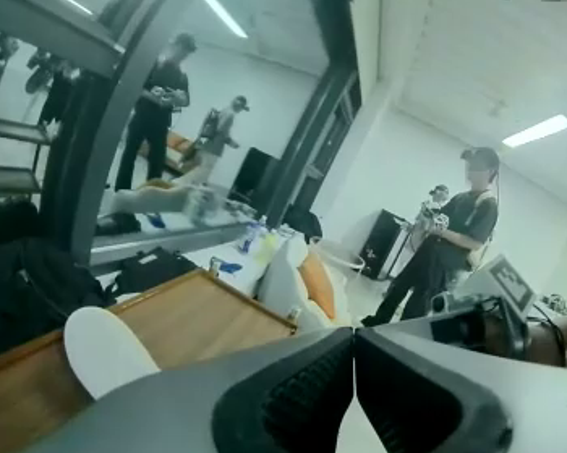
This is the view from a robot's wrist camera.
> How far does the camera sit from the surface at (162, 149)?
7.8 feet
> Tell me the distance from the camera to the surface at (462, 183).
10.3 feet
> What's the camera depth reading for the surface at (200, 355)?
1.3 feet
